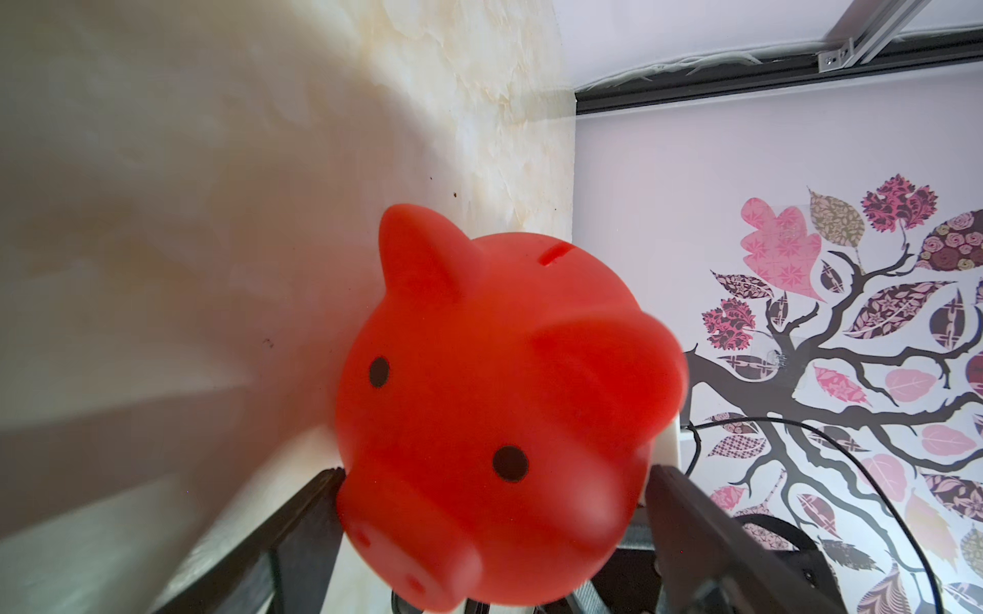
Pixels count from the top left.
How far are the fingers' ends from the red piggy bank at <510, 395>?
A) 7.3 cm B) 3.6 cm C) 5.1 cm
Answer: B) 3.6 cm
